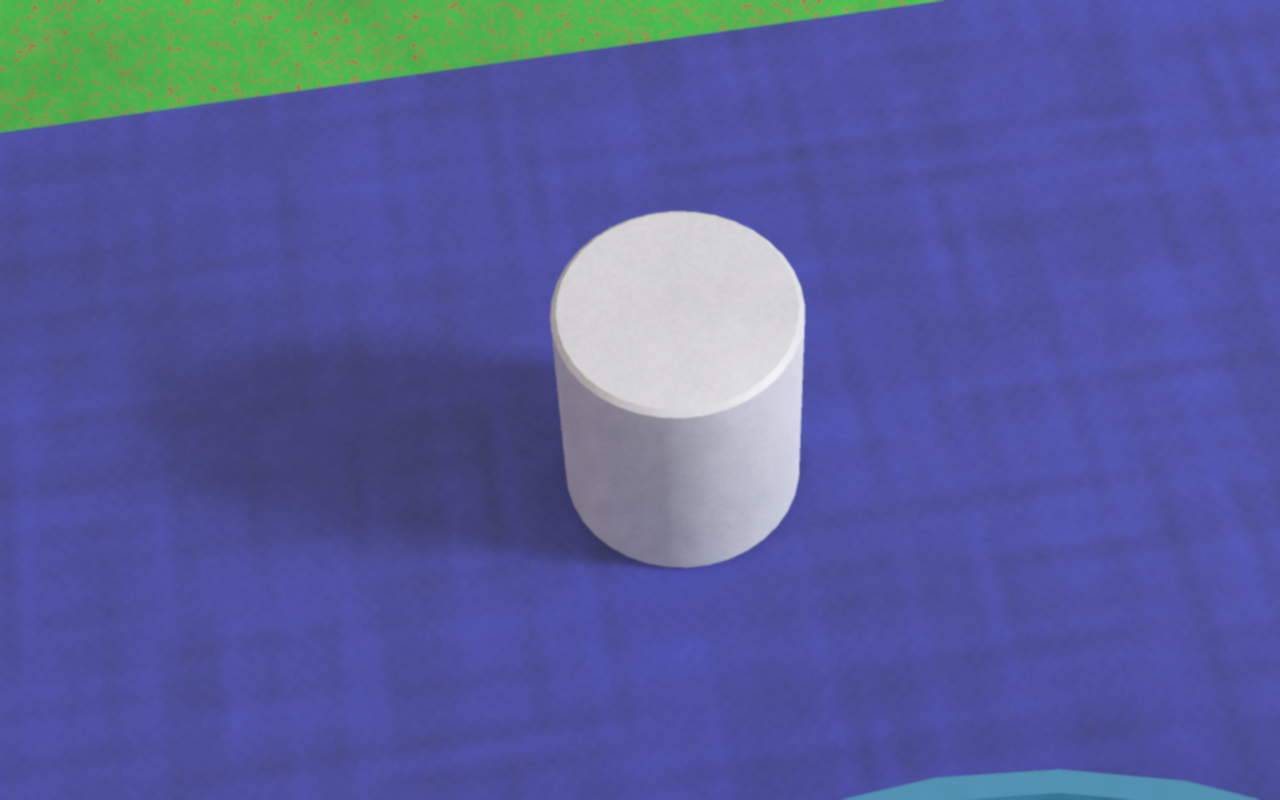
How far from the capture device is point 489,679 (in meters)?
0.36

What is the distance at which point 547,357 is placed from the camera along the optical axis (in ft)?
1.28

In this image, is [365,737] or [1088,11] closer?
[365,737]

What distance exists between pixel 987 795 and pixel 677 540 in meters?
0.07

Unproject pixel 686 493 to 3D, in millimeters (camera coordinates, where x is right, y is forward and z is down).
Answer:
(6, 353, 13)

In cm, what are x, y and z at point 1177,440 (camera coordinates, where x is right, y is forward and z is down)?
(7.8, 38.0, 0.6)

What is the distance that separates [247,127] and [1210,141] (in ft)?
0.50

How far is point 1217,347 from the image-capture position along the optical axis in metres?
0.39

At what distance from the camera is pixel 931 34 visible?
42.5 centimetres

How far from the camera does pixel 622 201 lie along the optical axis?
0.41 metres

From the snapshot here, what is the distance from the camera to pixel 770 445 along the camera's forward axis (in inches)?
13.89

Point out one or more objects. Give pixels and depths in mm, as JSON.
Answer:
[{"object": "cylinder", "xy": [679, 386], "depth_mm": 339}]

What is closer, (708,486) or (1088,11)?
(708,486)

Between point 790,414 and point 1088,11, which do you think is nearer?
point 790,414

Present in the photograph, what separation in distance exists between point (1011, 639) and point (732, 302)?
0.06 m

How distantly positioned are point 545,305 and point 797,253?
0.130 feet

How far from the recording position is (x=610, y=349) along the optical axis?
34.3 centimetres

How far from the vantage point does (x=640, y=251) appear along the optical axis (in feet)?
1.15
